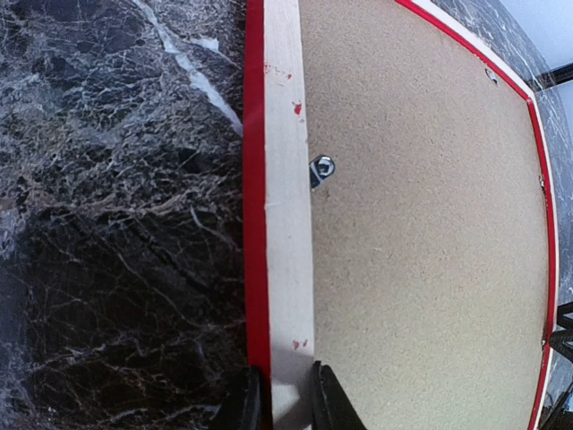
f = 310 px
**Question:** Estimate the camera's range to the surface at (473, 164). Measure in cm. Just the number.
**Answer:** 16.0

**Question:** What's the depth to the surface at (105, 218) (cm)? Just the number.
**Answer:** 8.6

**Question:** Give me the depth of the surface at (378, 404). Measure in cm. Just the number.
**Answer:** 11.4

**Question:** Checking: how far is the surface at (111, 417) from my camera right now (cm)? Just the number.
**Answer:** 7.8

**Question:** what is distance of the surface at (354, 356) to the camera
Measure in cm. Just the number.
**Answer:** 11.1

**Question:** So is the surface at (232, 20) further from the camera than 23 centimeters, would you say? Return a boolean.
**Answer:** false

**Question:** Estimate how far the surface at (354, 356) lies from the surface at (232, 20) in the physical scene. Measure in cm. Just the number.
**Answer:** 14.8

